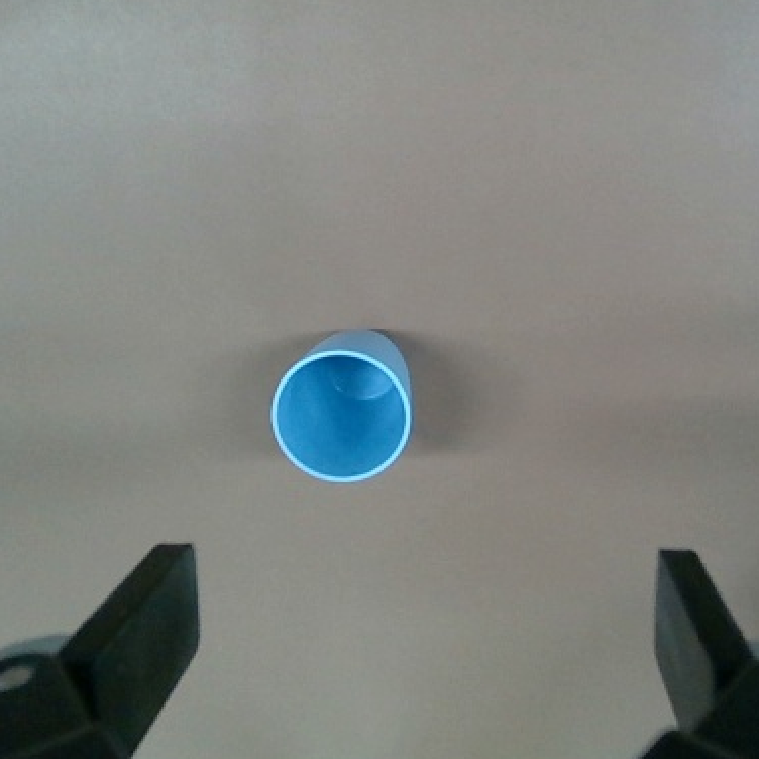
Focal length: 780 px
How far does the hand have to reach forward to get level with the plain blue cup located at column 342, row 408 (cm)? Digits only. 35
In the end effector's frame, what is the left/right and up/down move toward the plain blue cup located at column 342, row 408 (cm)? 8 to the left, 7 down
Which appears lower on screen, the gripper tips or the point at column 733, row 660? The point at column 733, row 660.
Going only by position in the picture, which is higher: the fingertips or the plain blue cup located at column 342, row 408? The plain blue cup located at column 342, row 408.
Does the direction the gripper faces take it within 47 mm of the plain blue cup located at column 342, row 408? No.
